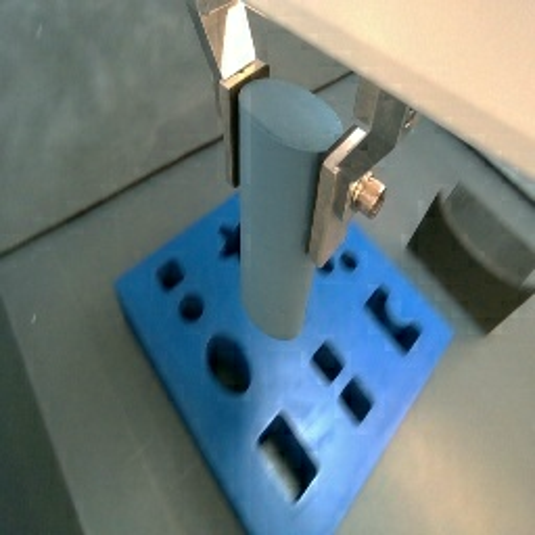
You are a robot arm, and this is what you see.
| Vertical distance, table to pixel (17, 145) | 5.5 centimeters |
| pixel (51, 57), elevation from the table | 9.5 centimeters |
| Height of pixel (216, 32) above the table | 24.3 centimeters |
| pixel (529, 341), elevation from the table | 0.0 centimeters |
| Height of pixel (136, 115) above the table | 4.5 centimeters |
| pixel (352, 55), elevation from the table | 26.9 centimeters |
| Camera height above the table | 30.4 centimeters |
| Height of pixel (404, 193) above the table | 0.0 centimeters |
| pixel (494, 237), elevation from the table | 2.3 centimeters |
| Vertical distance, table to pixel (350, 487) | 5.0 centimeters |
